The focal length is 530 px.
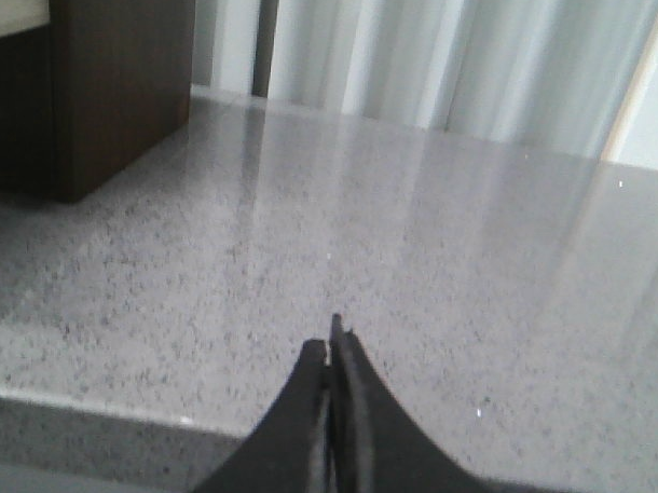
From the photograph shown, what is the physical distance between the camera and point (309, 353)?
0.105m

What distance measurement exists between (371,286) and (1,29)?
0.246 m

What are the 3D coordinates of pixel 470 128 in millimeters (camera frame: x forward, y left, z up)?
(791, -211, 175)

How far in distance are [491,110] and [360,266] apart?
0.517m

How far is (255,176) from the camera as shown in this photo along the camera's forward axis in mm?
476

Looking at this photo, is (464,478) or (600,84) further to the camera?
(600,84)

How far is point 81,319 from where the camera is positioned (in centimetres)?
26.0

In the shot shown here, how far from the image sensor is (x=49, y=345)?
0.240 meters

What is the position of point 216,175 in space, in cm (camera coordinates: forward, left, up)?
(46.1, 9.8, 6.2)

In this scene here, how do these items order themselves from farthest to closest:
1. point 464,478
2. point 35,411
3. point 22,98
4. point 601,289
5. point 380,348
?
point 601,289 > point 22,98 > point 380,348 > point 35,411 > point 464,478

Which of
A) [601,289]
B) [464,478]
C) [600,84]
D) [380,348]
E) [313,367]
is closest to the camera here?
[464,478]

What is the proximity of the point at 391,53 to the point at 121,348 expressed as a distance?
24.21 inches

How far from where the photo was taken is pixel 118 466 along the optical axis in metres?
0.226

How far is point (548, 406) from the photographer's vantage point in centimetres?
26.6

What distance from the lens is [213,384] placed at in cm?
23.7

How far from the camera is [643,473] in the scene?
0.237 m

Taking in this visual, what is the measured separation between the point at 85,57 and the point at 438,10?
51.8cm

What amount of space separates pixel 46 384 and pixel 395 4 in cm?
65.3

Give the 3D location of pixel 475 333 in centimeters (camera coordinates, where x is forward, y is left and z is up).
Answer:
(31.0, -8.4, -5.0)

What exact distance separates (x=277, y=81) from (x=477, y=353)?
1.890 ft

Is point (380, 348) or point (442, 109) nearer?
point (380, 348)

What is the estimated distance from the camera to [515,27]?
723 millimetres
